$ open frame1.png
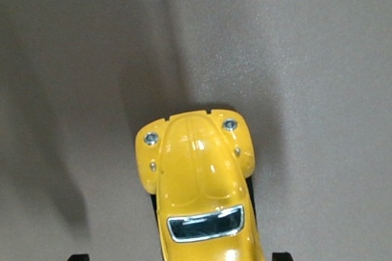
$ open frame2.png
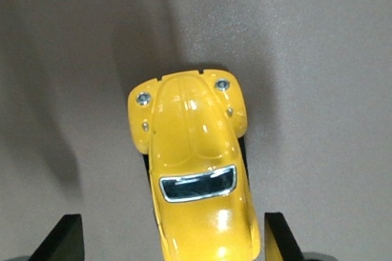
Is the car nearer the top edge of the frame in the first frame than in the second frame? no
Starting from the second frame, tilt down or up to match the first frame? up
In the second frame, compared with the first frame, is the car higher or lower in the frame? higher
